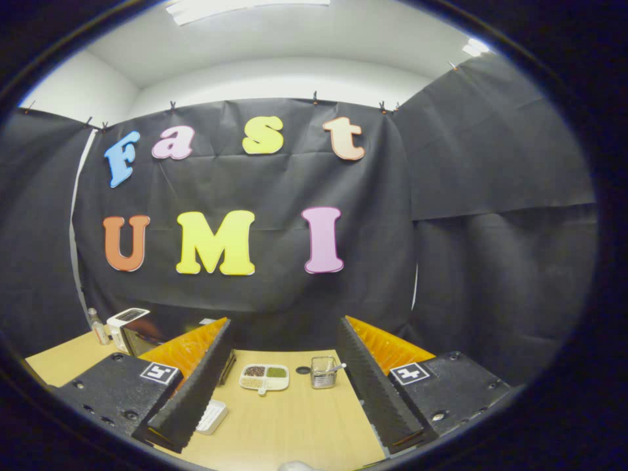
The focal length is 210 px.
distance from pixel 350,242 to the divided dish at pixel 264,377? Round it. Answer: approximately 68 cm
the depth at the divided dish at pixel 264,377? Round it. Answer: approximately 51 cm
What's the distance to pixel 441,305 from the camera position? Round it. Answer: approximately 71 cm
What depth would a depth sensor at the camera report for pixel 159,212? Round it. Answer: approximately 76 cm
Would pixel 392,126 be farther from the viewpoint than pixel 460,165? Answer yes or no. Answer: yes
